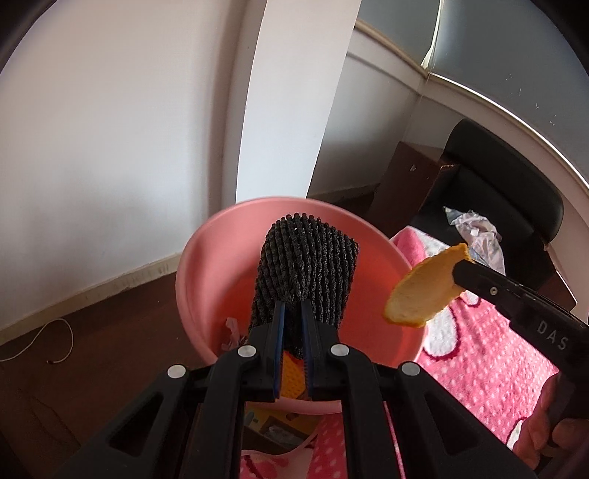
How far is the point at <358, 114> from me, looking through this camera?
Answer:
39.4 inches
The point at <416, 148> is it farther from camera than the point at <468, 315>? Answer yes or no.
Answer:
Yes
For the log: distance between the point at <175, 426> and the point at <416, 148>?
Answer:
34.8 inches
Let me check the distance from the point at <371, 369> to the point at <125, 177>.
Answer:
25.2 inches
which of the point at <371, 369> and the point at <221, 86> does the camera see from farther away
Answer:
The point at <221, 86>
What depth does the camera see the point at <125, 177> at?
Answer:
18.0 inches
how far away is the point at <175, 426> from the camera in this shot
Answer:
1.7 inches
